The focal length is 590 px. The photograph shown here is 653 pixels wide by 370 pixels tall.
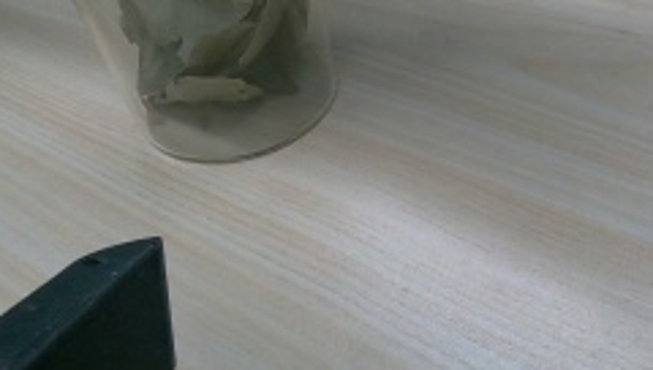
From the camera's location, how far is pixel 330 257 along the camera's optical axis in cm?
14.8

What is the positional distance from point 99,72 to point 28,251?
0.081m

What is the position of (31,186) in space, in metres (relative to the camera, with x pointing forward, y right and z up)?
(0.185, -0.086, -0.001)

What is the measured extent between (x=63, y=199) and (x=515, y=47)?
0.489 ft

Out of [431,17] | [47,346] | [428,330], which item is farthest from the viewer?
[431,17]

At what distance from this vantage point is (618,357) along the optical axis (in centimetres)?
11.8

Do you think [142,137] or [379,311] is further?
[142,137]

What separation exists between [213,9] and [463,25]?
0.097m

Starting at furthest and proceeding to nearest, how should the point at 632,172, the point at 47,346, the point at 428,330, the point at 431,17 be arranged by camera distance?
1. the point at 431,17
2. the point at 632,172
3. the point at 428,330
4. the point at 47,346

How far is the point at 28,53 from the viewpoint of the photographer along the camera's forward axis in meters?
0.241

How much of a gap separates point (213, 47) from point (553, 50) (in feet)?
0.362

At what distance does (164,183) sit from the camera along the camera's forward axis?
0.580ft

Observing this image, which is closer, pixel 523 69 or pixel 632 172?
pixel 632 172

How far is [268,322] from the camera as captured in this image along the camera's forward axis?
5.45 inches

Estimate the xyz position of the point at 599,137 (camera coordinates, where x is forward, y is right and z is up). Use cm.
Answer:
(16.2, 7.8, 1.4)

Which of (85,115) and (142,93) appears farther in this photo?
(85,115)

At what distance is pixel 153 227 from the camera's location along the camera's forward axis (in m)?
0.166

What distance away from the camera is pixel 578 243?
0.139 m

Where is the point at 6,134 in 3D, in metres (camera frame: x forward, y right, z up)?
(0.205, -0.103, 0.016)

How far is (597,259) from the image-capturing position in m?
0.135

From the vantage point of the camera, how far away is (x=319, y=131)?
0.598 feet

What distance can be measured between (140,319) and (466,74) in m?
0.142

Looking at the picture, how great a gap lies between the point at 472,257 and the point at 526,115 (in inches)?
2.19
